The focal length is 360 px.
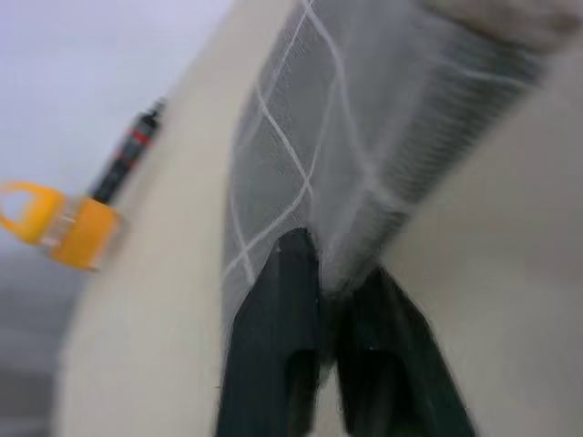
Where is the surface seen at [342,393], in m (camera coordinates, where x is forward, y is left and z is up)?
(0.066, -0.010, -0.032)

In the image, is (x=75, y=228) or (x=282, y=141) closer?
(x=282, y=141)

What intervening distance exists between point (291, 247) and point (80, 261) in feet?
1.362

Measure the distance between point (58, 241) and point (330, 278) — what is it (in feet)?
1.348

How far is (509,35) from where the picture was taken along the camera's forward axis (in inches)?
2.58

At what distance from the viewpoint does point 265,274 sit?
0.067 meters

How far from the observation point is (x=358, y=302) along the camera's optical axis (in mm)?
63

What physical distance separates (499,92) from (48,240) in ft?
1.435

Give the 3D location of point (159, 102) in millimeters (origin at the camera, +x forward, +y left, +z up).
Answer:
(605, 218, 200)

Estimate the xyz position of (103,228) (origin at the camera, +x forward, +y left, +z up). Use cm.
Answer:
(41.1, 21.3, -0.8)

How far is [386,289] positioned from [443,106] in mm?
38

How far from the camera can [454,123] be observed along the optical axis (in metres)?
0.071

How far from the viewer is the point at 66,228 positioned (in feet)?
1.269

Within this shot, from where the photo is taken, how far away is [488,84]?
0.067 meters

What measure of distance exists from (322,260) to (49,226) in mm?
408

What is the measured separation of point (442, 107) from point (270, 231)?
0.201 ft

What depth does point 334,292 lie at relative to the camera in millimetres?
65

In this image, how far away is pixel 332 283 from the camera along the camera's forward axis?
2.58 inches

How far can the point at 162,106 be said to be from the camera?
60.8 centimetres
